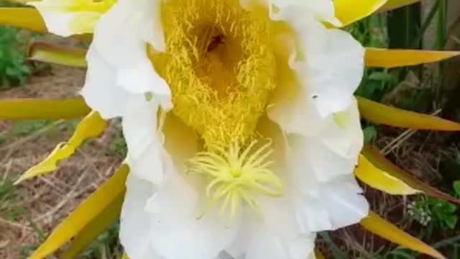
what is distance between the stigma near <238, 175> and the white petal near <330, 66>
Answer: The distance is about 3.3 inches.
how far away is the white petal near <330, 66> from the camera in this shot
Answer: Around 34.2 inches.
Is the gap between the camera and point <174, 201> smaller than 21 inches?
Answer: no
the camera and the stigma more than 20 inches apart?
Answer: yes
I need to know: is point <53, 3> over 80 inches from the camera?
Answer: no
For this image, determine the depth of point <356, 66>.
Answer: Its depth is about 33.9 inches.
